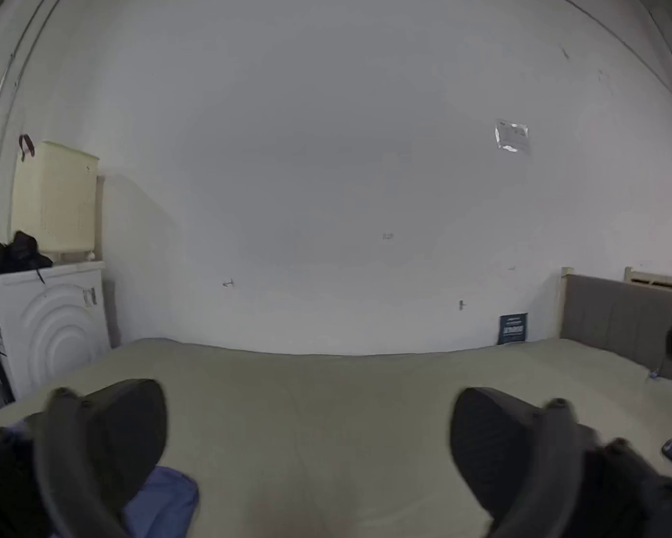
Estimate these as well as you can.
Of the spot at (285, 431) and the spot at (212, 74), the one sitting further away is the spot at (212, 74).
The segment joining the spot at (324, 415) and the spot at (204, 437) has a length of 0.29 metres.
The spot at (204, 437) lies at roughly 0.48 metres from the camera.
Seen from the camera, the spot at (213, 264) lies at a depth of 1.04 metres.
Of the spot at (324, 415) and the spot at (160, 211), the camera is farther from the spot at (160, 211).
